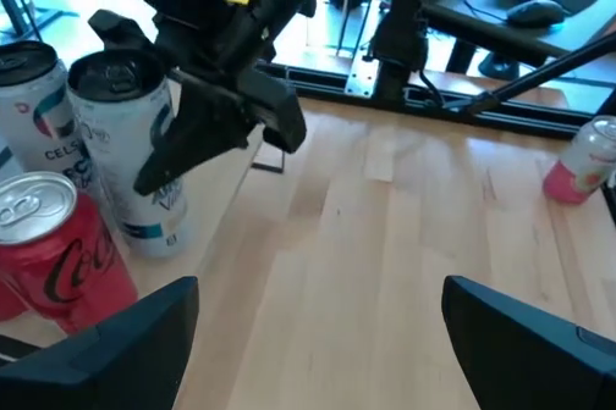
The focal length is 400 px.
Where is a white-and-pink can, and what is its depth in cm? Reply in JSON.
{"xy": [600, 148], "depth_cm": 52.5}
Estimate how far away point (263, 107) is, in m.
0.235
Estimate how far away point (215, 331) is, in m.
0.458
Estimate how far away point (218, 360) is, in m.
0.436
